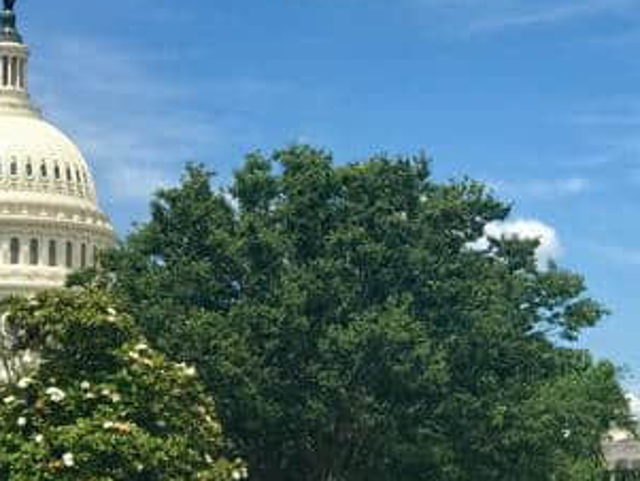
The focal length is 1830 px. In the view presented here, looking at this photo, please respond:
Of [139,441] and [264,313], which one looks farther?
[264,313]

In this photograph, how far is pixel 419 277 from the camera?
208ft

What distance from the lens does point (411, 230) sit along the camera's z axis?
2514 inches

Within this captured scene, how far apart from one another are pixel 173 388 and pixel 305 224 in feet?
62.7

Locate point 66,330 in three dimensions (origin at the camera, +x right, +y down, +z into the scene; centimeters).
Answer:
(-605, 216, 4390)

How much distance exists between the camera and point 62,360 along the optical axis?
145ft

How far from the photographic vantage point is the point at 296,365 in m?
60.6

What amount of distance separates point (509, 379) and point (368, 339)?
30.5 feet

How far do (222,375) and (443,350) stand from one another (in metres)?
8.34

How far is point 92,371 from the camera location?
1750 inches

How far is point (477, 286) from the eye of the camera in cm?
6449

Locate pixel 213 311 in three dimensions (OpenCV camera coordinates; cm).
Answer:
(-349, 234, 6016)

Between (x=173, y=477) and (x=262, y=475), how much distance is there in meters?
20.3

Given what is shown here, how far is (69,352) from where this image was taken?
1741 inches

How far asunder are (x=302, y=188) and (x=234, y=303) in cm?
473

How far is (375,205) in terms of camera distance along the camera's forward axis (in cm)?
6301

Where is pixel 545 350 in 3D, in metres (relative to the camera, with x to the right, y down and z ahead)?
(8.58, 4.17, 69.70)

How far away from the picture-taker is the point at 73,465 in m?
41.5

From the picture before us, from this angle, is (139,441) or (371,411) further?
(371,411)

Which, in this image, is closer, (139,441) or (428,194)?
(139,441)

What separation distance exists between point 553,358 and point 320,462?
1191 centimetres
